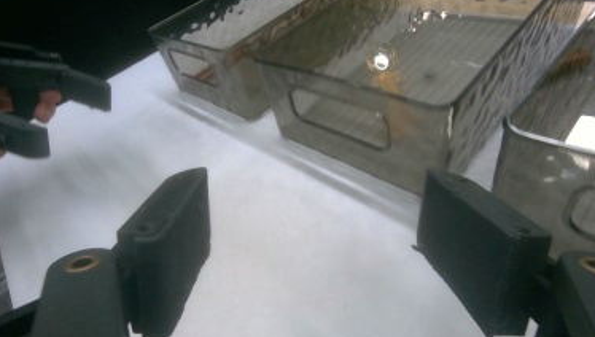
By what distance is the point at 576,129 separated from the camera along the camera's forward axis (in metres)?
0.243

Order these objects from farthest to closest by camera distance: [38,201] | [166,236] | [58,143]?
[58,143]
[38,201]
[166,236]

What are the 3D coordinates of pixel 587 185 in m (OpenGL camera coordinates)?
(0.118, -0.007, -0.145)

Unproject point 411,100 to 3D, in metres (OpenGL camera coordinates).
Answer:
(0.059, 0.036, -0.184)

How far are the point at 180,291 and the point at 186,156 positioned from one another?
0.864ft

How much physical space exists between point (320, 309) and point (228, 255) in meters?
0.074

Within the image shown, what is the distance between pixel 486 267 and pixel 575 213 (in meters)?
0.120

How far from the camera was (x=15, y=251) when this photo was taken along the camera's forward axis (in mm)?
279

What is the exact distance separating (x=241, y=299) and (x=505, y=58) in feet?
0.699

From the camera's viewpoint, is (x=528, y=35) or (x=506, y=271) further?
(x=528, y=35)

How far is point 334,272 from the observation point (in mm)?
209

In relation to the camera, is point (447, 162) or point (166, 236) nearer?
point (166, 236)

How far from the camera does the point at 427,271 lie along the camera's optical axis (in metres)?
0.198

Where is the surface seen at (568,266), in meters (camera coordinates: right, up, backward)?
(0.049, -0.018, -0.064)

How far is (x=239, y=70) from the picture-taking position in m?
0.300

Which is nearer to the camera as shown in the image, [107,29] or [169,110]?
[169,110]

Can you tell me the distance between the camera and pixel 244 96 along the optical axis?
318 millimetres

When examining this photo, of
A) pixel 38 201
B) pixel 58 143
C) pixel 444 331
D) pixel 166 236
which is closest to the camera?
pixel 166 236

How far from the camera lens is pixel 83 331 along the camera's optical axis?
0.047 m

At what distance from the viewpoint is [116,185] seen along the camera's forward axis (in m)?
0.312

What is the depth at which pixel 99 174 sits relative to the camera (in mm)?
331

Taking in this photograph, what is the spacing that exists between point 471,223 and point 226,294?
0.172 meters

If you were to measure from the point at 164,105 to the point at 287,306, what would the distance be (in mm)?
293
